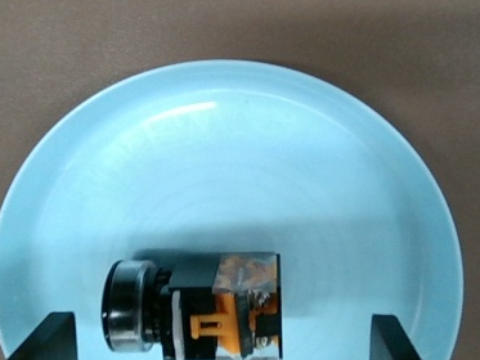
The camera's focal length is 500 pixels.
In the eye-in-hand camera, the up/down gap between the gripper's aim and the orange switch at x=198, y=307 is 0.2 inches up.
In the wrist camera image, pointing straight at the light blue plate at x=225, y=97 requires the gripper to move up.
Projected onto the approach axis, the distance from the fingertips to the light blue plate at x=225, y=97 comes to 1.3 inches.
